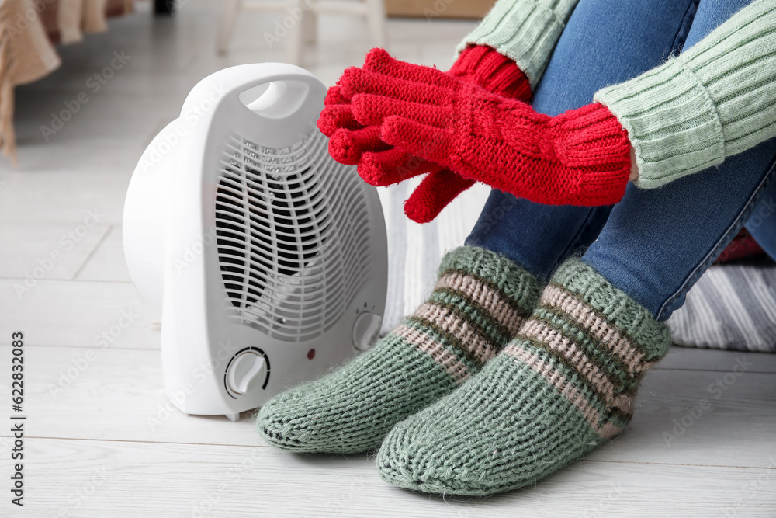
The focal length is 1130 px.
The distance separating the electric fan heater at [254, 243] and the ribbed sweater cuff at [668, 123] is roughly 32.5 centimeters.
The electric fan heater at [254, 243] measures 20.3 centimeters across.
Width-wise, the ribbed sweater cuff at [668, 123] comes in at 7.5 centimeters.
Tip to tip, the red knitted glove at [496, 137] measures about 20.7 centimeters.
